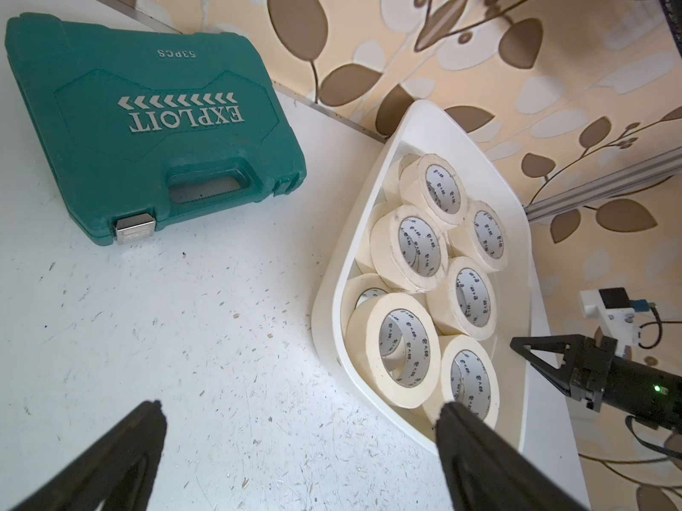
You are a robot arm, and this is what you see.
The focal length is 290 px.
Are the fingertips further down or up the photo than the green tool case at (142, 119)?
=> down
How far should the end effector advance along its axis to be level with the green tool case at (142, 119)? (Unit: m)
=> 0.229 m
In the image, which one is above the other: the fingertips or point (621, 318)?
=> point (621, 318)
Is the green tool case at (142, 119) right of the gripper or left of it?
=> left
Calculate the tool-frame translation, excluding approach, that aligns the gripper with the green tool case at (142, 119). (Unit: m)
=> left: 0.149 m and up: 0.073 m
